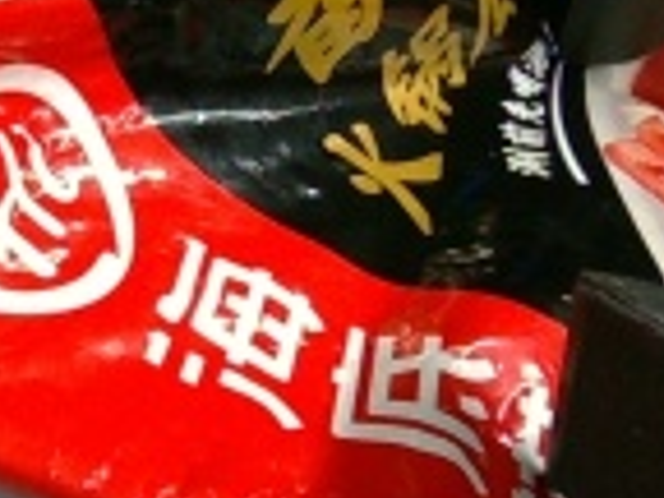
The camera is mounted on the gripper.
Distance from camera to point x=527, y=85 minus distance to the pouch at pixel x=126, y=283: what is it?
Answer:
6.8 cm
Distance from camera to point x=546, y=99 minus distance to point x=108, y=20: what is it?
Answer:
6.0 cm
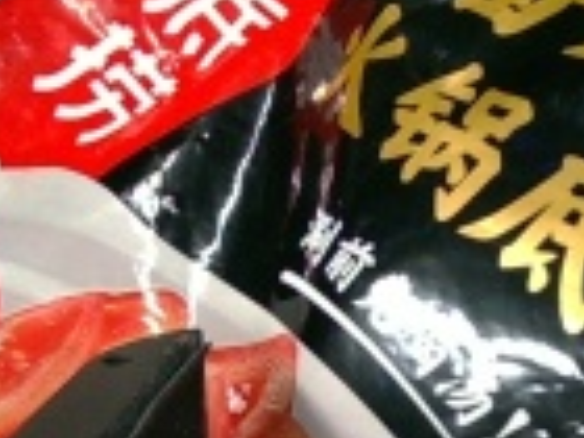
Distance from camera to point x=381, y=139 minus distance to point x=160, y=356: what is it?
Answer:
2.8 cm
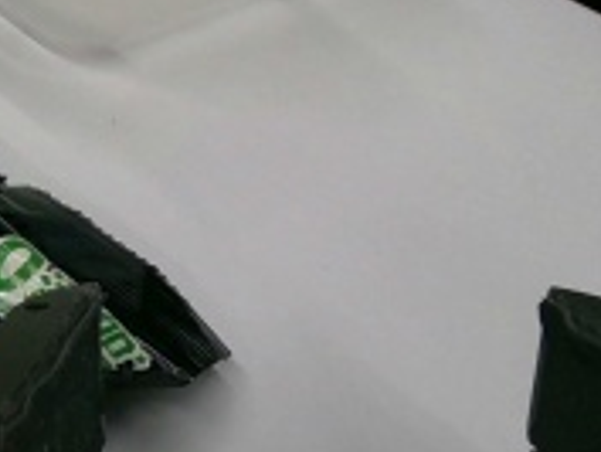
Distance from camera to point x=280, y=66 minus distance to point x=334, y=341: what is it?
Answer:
9.2 cm
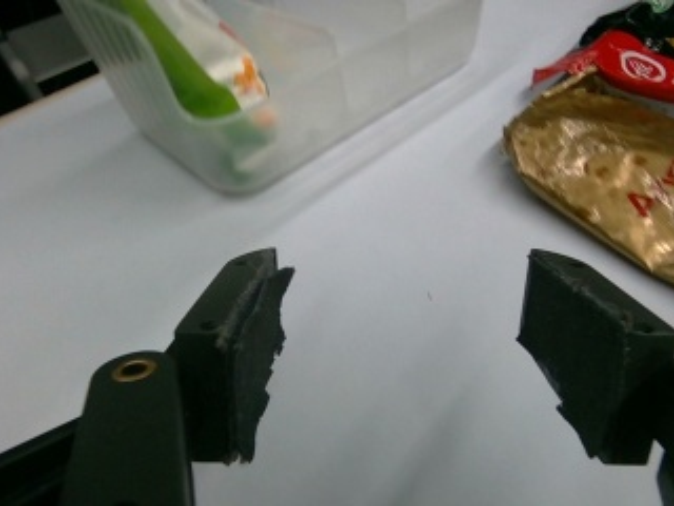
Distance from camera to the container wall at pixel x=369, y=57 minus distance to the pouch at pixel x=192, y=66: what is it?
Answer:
4.8 cm
